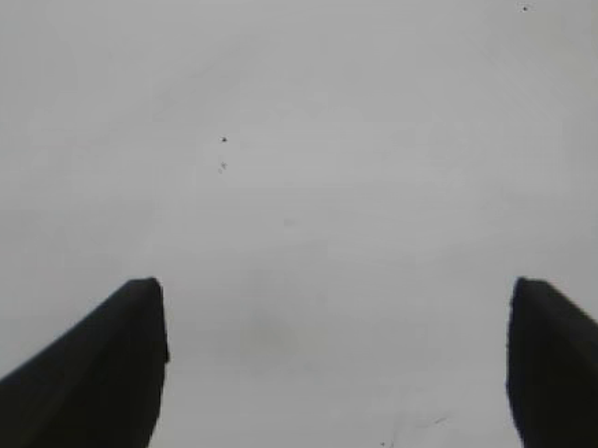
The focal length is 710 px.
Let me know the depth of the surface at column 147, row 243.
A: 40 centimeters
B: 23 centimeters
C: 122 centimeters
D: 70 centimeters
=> A
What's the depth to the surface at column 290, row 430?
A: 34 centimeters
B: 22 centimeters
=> A
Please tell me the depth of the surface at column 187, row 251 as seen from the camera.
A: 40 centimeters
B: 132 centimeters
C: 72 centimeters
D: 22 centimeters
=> A
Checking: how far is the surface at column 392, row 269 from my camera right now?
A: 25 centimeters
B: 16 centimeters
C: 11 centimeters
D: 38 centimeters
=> D
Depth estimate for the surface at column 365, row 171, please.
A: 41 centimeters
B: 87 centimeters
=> A
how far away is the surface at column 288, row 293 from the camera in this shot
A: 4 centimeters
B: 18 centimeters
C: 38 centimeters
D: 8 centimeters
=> C
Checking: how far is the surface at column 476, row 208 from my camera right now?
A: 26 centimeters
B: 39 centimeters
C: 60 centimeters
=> B
